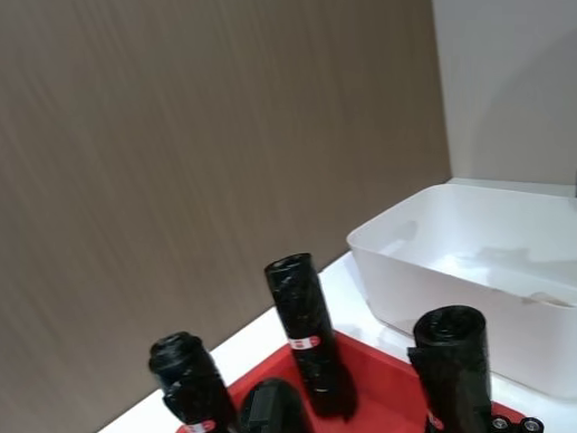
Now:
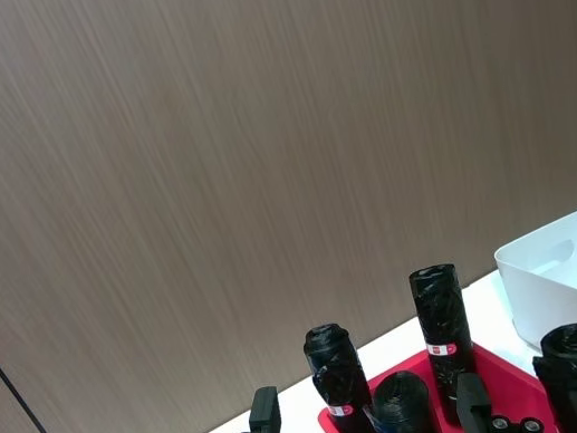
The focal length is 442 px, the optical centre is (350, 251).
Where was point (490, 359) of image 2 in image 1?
[354, 346]
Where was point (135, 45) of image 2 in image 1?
out of view
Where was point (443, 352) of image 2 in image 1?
[307, 345]
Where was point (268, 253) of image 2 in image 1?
[93, 255]
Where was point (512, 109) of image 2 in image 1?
[354, 94]
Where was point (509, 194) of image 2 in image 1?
[355, 178]
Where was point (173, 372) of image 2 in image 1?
out of view
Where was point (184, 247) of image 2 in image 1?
out of view
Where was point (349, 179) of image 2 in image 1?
[188, 164]
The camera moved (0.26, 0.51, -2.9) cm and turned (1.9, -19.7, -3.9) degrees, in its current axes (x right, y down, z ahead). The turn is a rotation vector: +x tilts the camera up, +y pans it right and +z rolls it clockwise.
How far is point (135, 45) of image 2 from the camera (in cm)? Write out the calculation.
Match in image 1: out of view, so can't triangulate
Depth by eye ≈ 45.0 cm
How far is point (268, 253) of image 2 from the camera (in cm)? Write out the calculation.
Match in image 1: (93, 255)
Lens distortion: small
With the camera's turn undone = (93, 255) rotated by (-1.9, 19.7, 3.9) degrees = (268, 258)
Shift in y = 258 - 253 = 5 px, too small to triangulate
Depth by eye ≈ 55.3 cm
